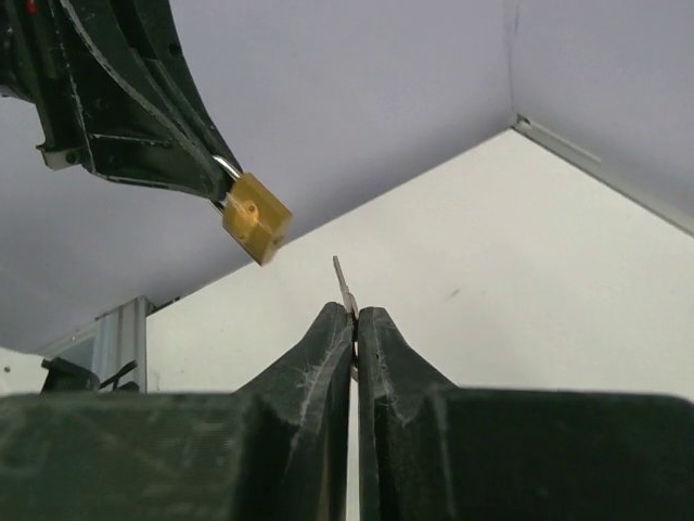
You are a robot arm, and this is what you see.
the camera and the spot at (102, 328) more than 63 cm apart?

Yes.

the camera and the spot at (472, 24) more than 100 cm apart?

No.

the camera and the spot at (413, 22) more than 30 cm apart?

Yes.

